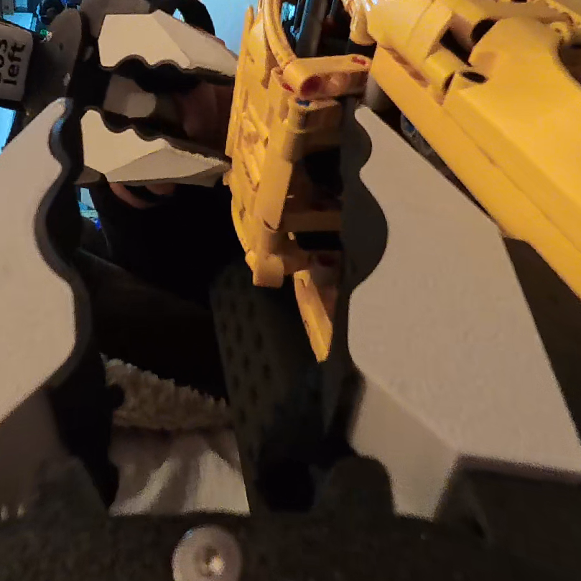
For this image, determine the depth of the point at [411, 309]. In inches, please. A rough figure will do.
Roughly 3in from the viewpoint.

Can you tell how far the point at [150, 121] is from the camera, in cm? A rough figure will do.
It's roughly 27cm from the lens.

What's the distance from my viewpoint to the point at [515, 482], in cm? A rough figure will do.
About 7cm from the camera.

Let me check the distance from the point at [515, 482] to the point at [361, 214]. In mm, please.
~52mm

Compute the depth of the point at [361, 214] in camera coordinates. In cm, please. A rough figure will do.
Its depth is about 11cm.

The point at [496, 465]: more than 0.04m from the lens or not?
Yes

